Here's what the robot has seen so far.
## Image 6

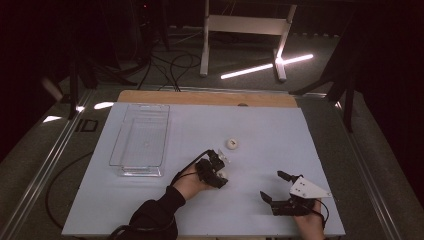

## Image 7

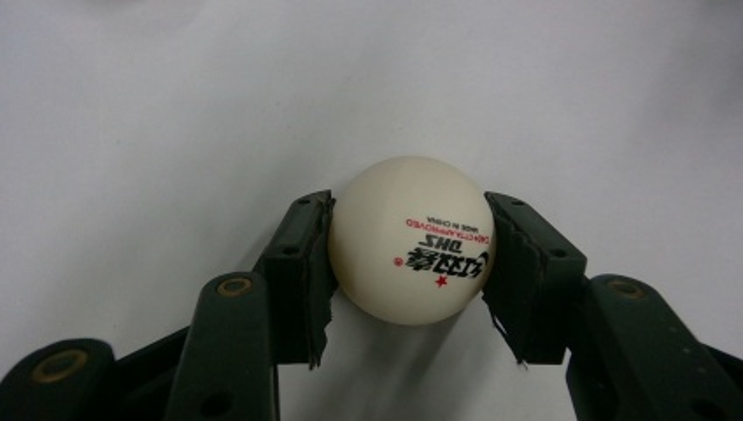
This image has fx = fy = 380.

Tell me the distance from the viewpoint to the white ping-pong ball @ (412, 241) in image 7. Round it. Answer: approx. 7 centimetres
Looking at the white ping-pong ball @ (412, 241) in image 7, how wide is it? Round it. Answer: approx. 3 centimetres
